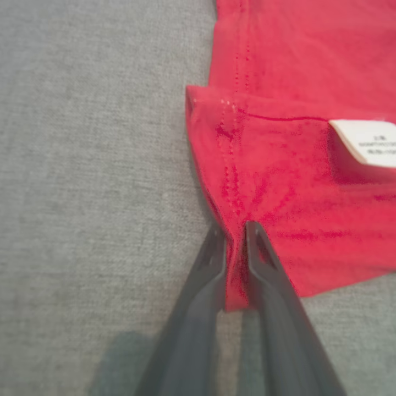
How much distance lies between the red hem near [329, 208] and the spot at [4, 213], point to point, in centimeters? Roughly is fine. 11 cm
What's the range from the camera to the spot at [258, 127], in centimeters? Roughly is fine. 11 cm
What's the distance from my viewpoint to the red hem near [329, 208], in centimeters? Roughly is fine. 10 cm
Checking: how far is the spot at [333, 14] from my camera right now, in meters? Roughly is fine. 0.16 m
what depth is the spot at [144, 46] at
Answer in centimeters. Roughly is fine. 13 cm
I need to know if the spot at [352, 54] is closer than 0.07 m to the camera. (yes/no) no
